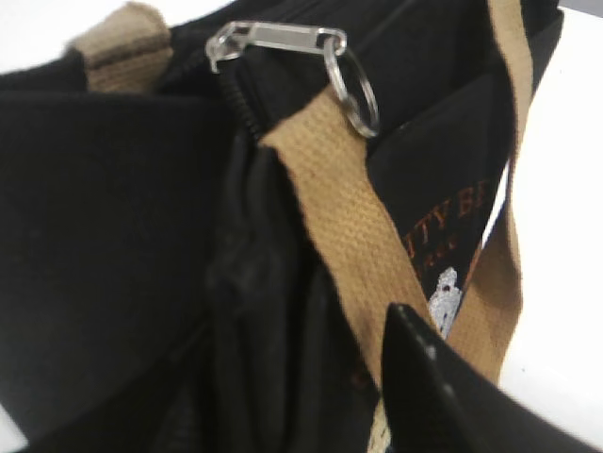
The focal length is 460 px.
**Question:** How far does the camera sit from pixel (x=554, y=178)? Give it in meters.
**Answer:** about 0.331 metres

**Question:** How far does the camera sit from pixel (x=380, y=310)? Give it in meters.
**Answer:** about 0.119 metres

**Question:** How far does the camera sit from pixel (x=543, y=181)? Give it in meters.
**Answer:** about 0.329 metres

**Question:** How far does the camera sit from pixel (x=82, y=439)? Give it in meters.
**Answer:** about 0.063 metres

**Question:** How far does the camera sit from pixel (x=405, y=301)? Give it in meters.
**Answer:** about 0.125 metres

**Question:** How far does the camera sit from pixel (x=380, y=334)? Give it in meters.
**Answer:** about 0.120 metres

